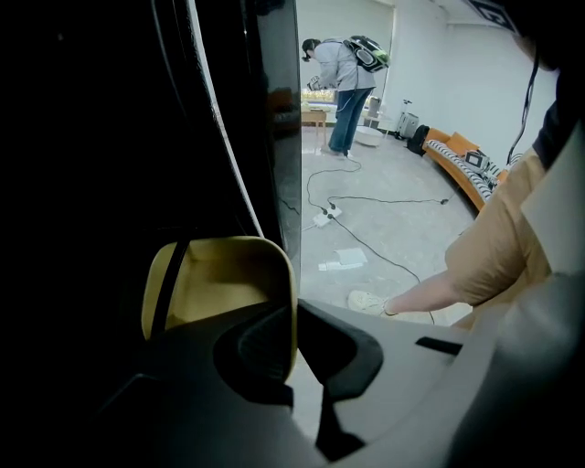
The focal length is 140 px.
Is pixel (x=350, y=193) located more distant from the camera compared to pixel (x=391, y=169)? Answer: No.
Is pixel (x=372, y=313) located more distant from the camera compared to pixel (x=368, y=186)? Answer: No.
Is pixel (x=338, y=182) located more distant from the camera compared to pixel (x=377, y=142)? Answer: No.
